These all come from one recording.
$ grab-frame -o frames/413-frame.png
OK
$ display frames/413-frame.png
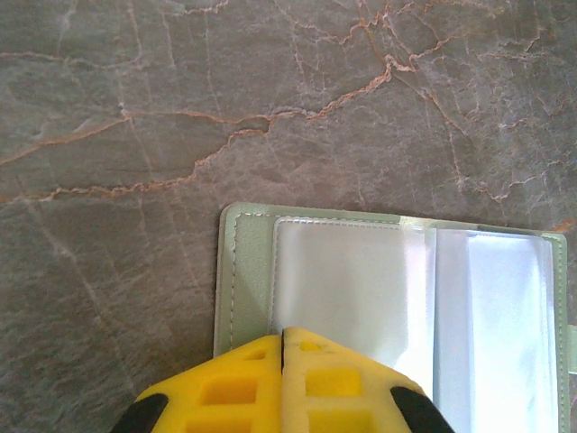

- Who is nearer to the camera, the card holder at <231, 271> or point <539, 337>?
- the card holder at <231, 271>
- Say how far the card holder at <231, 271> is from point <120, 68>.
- about 56 mm
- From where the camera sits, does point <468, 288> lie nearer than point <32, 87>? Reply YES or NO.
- NO
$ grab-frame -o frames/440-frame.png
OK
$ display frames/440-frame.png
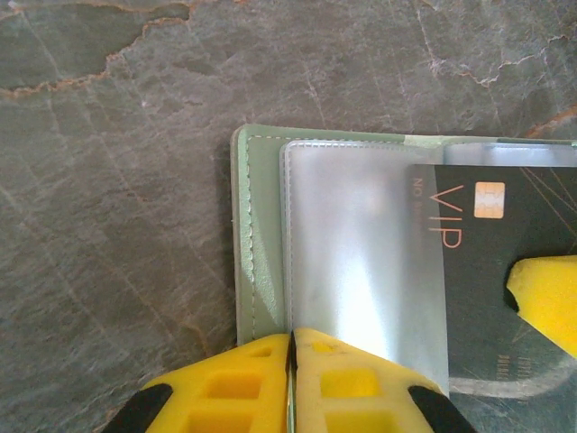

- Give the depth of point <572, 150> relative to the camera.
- about 132 mm
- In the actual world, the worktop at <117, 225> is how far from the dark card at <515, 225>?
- about 113 mm
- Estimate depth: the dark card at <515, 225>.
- about 108 mm
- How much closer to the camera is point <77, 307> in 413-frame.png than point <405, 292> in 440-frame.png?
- 32 mm
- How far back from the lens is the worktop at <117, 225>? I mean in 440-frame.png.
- about 83 mm
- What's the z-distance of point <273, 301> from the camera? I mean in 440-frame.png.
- about 95 mm
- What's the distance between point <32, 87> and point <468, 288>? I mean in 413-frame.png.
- about 146 mm
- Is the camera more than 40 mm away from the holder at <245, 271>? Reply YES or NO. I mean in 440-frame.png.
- YES
